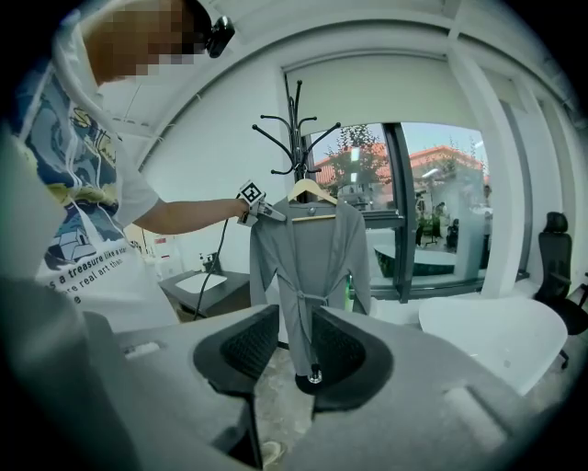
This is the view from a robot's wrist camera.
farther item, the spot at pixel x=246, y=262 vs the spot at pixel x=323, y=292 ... the spot at pixel x=246, y=262
